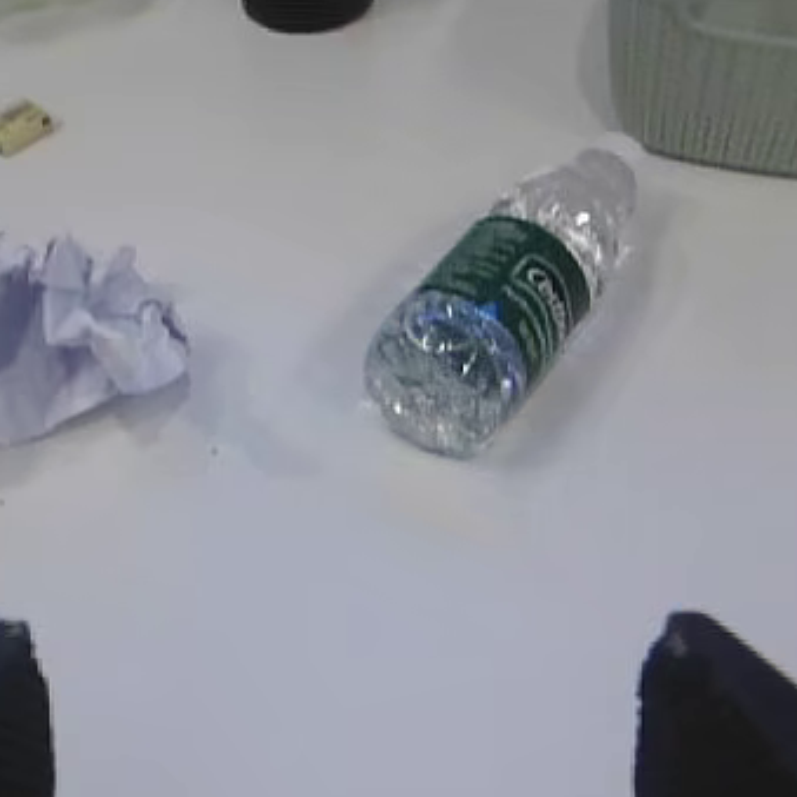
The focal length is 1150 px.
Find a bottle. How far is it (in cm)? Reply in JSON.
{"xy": [461, 356], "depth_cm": 42.0}
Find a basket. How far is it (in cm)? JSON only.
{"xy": [779, 15], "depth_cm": 49.2}
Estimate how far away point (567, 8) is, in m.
0.678
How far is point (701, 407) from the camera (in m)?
0.465
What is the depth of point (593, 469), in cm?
44.6
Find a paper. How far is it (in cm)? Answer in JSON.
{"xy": [104, 332], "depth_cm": 39.8}
